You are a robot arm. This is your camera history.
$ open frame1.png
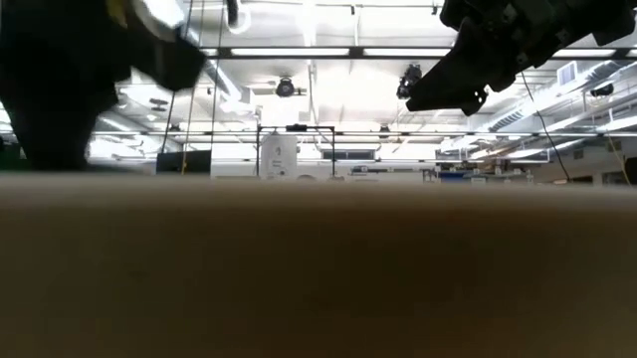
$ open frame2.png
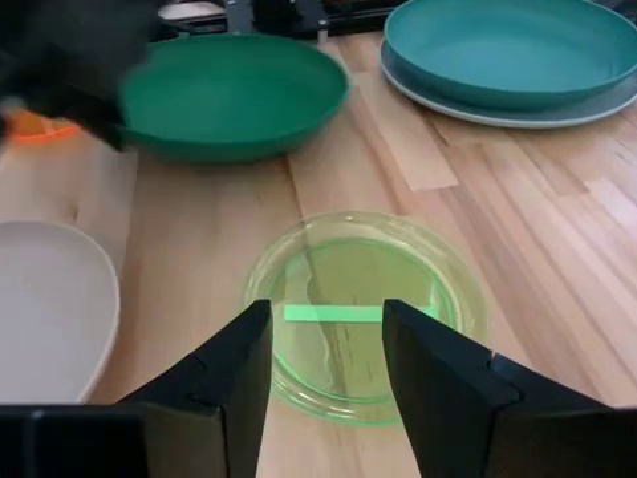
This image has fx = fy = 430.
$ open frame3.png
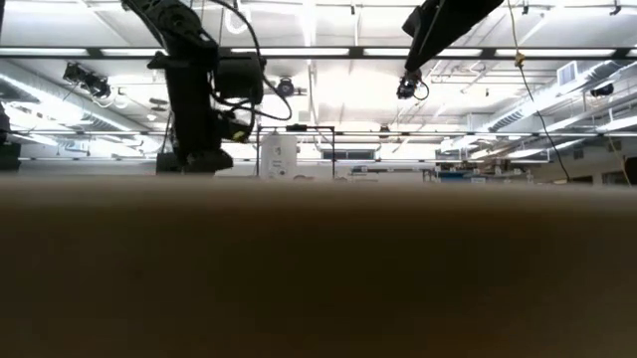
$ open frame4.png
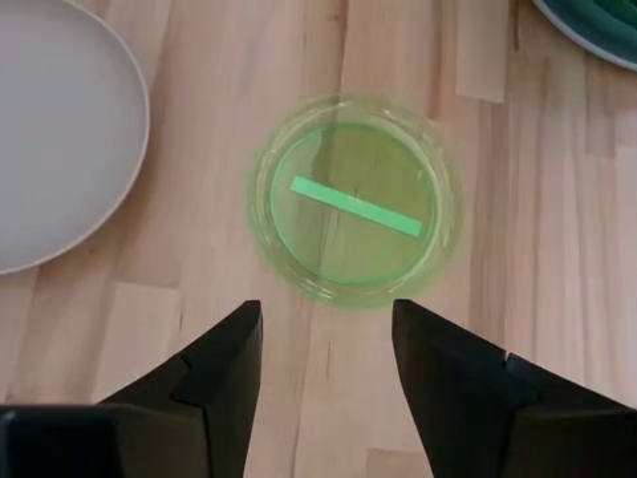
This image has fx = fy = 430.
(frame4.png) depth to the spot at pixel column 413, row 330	3.7 in
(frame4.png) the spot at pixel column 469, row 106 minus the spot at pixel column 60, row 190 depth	2.6 in
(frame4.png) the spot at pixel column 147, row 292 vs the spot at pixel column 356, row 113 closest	The spot at pixel column 147, row 292
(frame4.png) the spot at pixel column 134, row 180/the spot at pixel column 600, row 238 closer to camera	The spot at pixel column 134, row 180
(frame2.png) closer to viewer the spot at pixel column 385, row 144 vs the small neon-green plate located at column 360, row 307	The small neon-green plate located at column 360, row 307
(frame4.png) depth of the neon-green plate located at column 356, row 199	12.3 in
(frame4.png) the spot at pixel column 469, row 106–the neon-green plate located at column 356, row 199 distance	4.8 in
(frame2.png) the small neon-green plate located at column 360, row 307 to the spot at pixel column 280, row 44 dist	12.8 in
